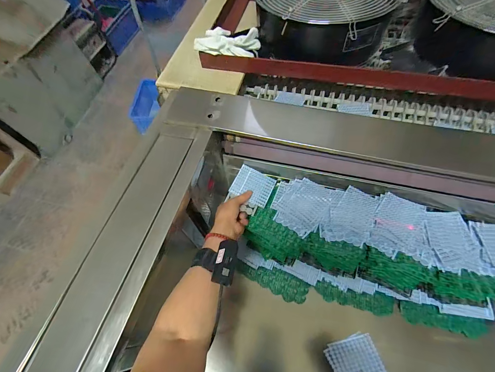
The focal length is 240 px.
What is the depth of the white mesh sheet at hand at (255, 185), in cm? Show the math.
Edge pixels: (234, 179), (270, 196)
Real size ~ 9.4 cm
Size in pixels = sqrt((270 - 234)**2 + (196 - 179)**2) = 40 px
Distance = focal length * real size / size in pixels = 240 * 9.4 / 40 = 56.4 cm
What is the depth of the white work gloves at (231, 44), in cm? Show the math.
Edge pixels: (194, 41), (260, 42)
Real size ~ 15.3 cm
Size in pixels = sqrt((260 - 194)**2 + (42 - 41)**2) = 66 px
Distance = focal length * real size / size in pixels = 240 * 15.3 / 66 = 55.6 cm
